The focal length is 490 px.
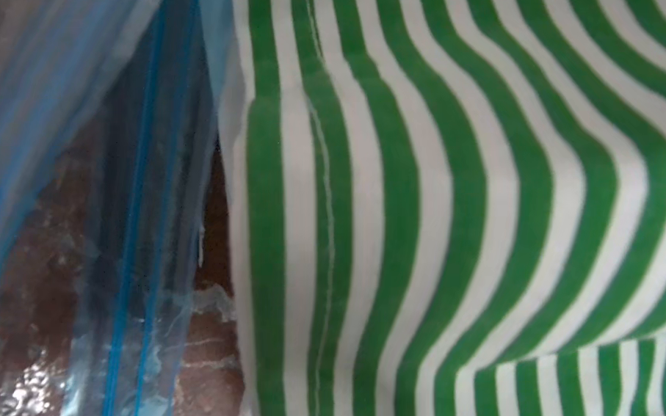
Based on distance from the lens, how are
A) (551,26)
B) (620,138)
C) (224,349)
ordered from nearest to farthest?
1. (620,138)
2. (551,26)
3. (224,349)

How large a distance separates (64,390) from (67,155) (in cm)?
5.6

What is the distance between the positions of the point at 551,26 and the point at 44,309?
0.135 metres

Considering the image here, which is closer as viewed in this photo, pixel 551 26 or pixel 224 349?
pixel 551 26

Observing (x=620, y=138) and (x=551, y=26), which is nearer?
(x=620, y=138)

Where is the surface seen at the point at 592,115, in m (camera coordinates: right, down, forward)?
(0.048, -0.016, 0.098)

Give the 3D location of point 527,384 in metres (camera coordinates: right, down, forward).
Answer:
(0.044, 0.038, 0.115)

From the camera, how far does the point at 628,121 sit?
3.82 inches

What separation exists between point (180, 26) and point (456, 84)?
71mm

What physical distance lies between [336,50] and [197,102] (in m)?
0.039

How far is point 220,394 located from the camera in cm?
13.8

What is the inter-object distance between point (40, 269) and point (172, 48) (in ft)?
0.203

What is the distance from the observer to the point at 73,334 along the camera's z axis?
11.9 cm

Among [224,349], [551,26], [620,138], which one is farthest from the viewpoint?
[224,349]

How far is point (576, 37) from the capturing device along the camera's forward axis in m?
0.114

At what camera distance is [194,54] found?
12.9 centimetres

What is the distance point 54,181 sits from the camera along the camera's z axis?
116 mm

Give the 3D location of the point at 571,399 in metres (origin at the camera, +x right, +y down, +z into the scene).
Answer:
(0.055, 0.042, 0.119)

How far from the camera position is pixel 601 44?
11.1 cm

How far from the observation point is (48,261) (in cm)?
11.6

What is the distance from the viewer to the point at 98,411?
12.3 centimetres

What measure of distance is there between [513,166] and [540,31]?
4.1cm
